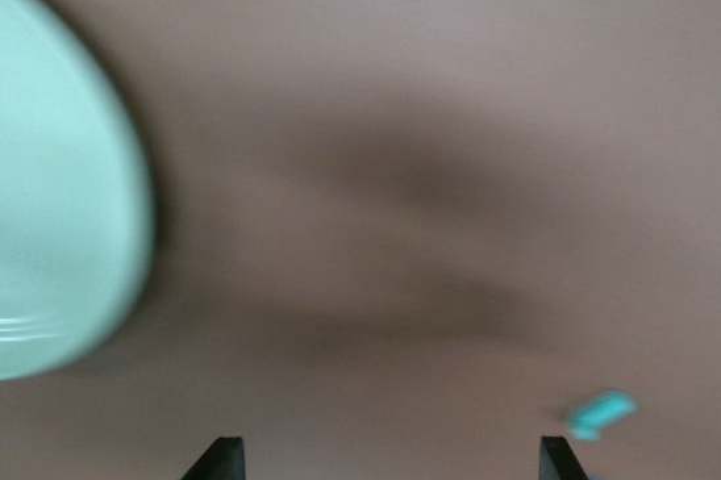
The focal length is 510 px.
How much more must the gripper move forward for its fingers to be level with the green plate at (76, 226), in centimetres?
8.1 cm along the approach axis.

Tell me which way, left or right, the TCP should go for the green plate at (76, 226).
Left, I think.

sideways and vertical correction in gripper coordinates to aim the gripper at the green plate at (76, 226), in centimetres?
The gripper should go 15.4 cm left and 6.9 cm up.

